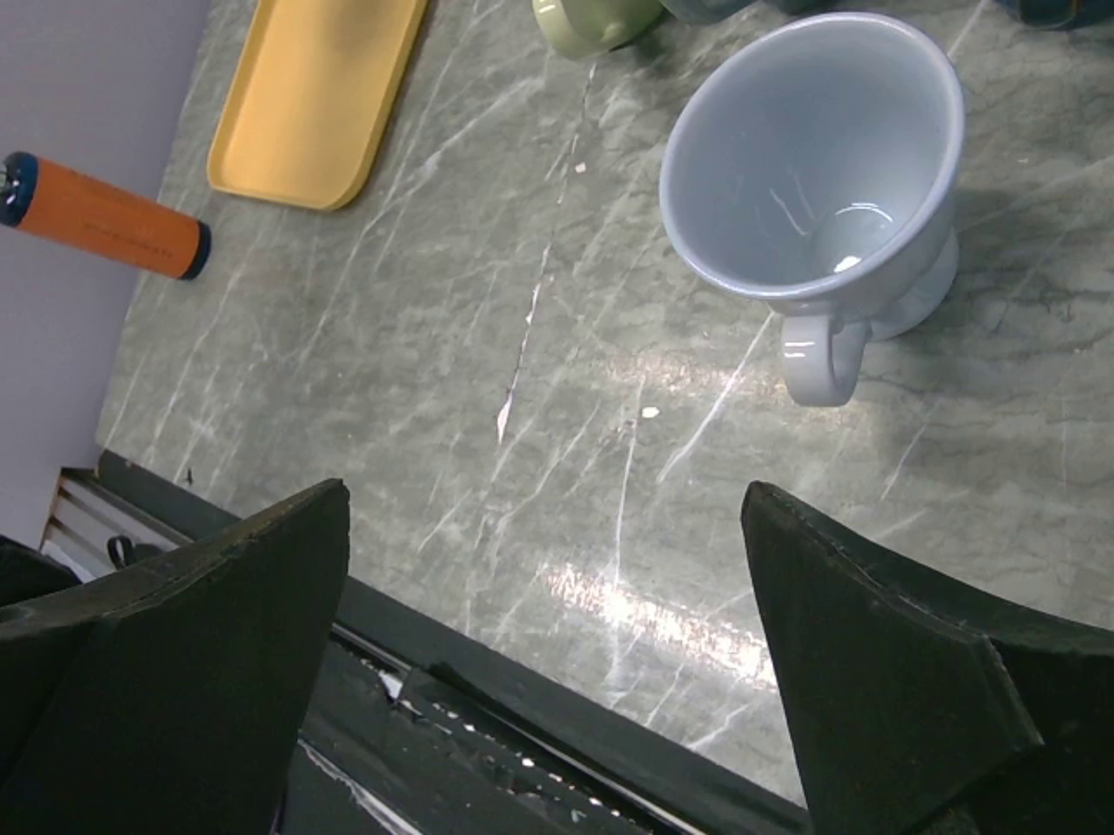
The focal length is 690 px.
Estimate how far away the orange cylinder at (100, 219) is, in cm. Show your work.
Real span ≈ 5.4 cm
Opposite edges: (90, 252), (112, 186)
Span in the image = √((112 − 90)² + (252 − 186)²) = 70 px
Distance from the camera = focal length × real span / span in the image = 690 × 5.4 / 70 = 53.2 cm
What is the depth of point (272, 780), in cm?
11.2
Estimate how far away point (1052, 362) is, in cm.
23.2
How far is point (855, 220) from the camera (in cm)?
27.4
